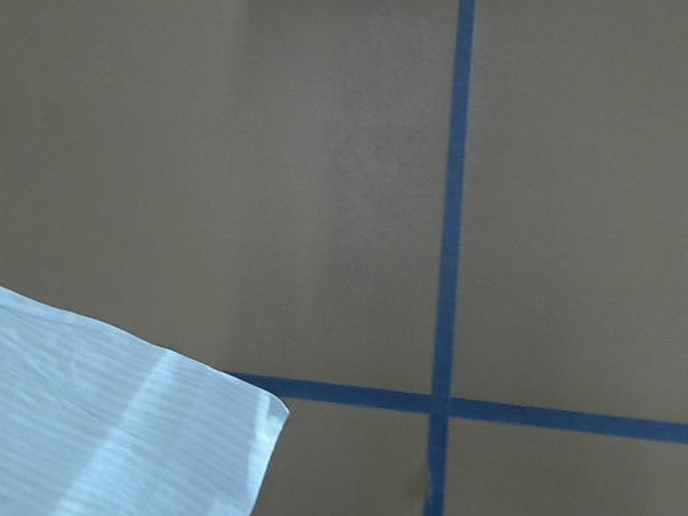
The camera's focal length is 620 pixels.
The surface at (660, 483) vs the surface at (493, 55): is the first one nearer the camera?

yes

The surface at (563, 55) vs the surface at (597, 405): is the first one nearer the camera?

no

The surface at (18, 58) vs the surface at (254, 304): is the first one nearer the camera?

no

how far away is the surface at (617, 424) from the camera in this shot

318mm

